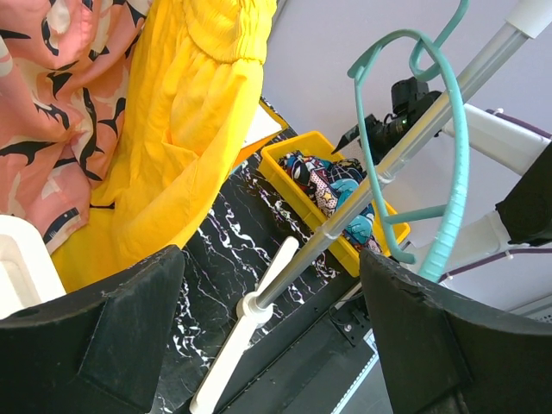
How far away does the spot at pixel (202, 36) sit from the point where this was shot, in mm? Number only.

278

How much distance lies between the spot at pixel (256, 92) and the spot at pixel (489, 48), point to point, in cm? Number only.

18.1

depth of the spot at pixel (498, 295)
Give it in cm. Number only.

84.2

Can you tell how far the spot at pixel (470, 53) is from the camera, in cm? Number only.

71.7

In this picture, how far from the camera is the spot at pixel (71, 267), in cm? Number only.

48.0

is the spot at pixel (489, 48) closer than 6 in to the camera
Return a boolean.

False

